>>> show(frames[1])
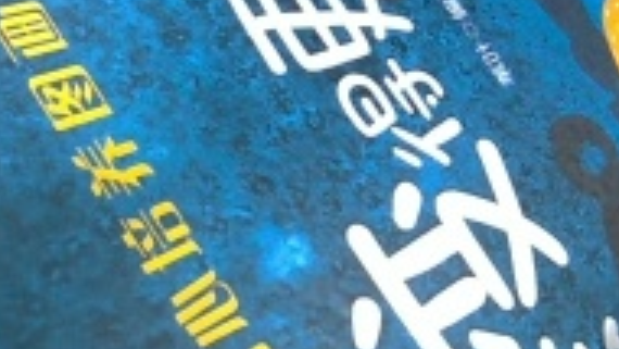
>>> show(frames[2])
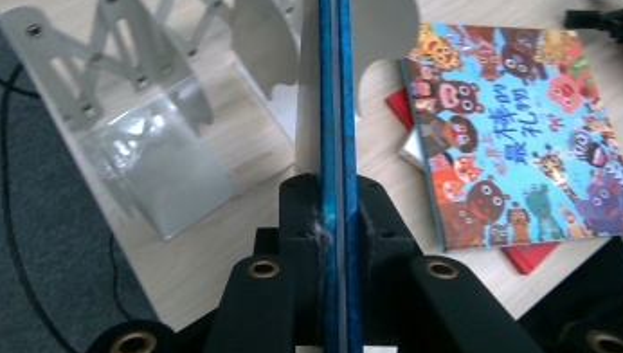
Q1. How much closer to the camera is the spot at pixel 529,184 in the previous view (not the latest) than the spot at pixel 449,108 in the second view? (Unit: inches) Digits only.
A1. 13.2

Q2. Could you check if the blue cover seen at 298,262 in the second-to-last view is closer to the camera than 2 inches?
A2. no

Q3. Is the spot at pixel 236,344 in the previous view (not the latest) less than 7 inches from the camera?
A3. yes

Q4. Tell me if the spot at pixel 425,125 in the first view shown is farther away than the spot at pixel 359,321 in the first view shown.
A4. yes

